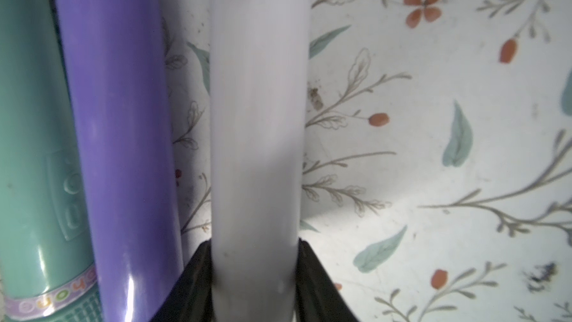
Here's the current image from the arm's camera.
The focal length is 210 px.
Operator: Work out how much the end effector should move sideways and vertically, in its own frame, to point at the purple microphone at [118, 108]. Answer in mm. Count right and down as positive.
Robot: [-50, -60]
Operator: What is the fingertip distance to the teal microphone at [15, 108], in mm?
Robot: 110
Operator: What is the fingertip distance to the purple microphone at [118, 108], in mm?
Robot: 79
